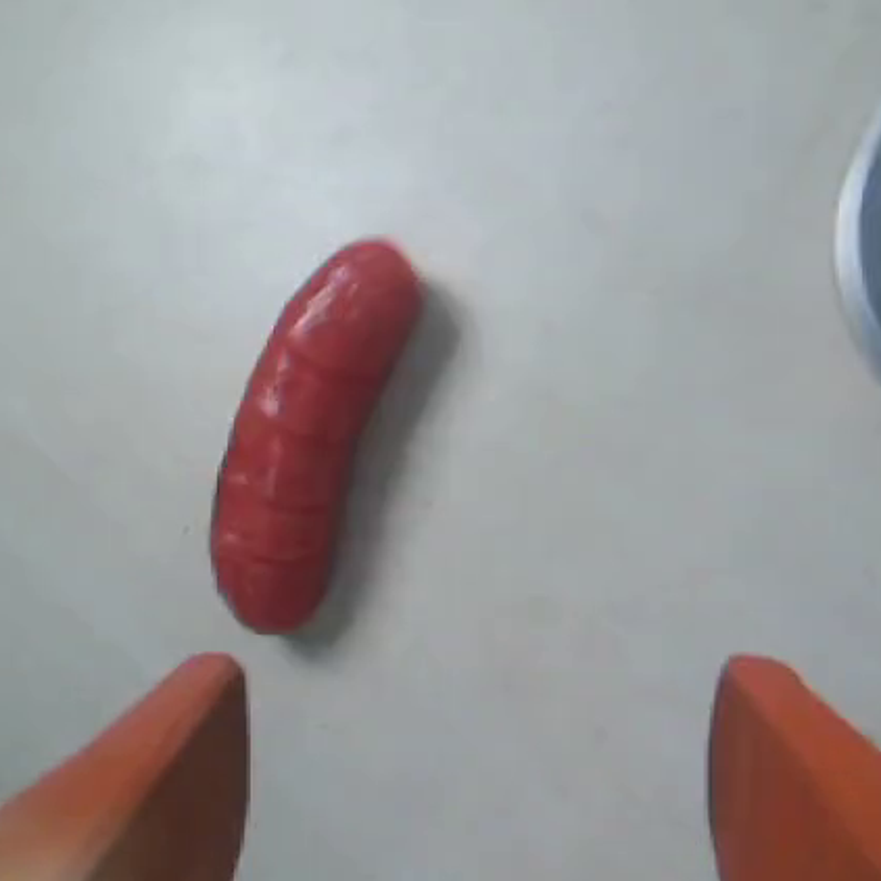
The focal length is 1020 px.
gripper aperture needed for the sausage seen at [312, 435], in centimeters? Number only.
2.8
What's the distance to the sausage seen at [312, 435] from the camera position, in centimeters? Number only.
22.9
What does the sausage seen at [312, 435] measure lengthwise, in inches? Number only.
3.6
